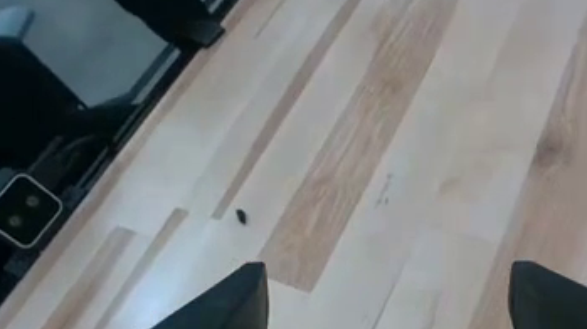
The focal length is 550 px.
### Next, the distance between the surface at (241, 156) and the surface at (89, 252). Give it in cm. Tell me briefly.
Around 12.8 centimeters.

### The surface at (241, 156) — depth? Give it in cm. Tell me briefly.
Estimated at 39.2 centimeters.

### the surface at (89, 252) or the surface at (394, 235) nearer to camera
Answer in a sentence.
That would be the surface at (394, 235).

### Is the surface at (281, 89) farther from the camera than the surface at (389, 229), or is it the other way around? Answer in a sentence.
That's the surface at (281, 89).

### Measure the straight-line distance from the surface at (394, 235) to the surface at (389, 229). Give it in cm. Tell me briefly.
Somewhere around 0.6 centimeters.

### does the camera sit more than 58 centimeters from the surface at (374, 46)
No

